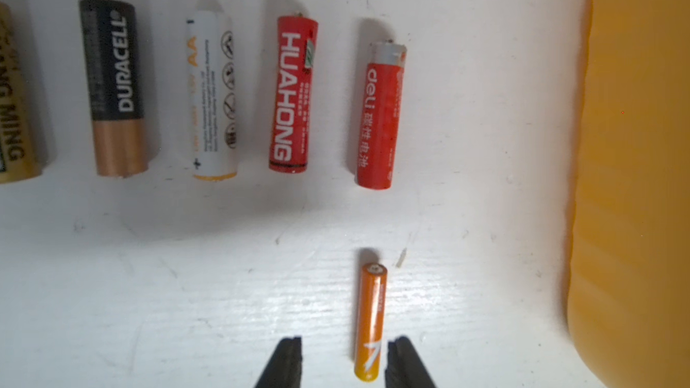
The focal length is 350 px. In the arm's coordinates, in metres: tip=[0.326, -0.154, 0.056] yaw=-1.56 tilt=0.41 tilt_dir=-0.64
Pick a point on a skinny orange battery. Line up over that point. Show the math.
Skinny orange battery: pixel (369, 323)
Where the gripper would land: (320, 277)
Error right in the image ≈ 0.018 m
Error up in the image ≈ -0.015 m
Image right, in the arm's axes = (cos(yaw), sin(yaw)) = (cos(-1.56), sin(-1.56)) = (0.011, -1.000)
Image up, in the arm's axes = (-sin(yaw), cos(yaw)) = (1.000, 0.011)
Move = error right × image right + error up × image up = 0.018 × (0.011, -1.000) + (-0.015) × (1.000, 0.011) = (-0.015, -0.018) m
New position = tip + move = (0.326, -0.154) + (-0.015, -0.018) = (0.311, -0.172) m
Length of the move = √((-0.015)² + (-0.018)²) = 0.023 m
Lined up already (within 0.02 m)? 0.023 ≥ 0.02, so no
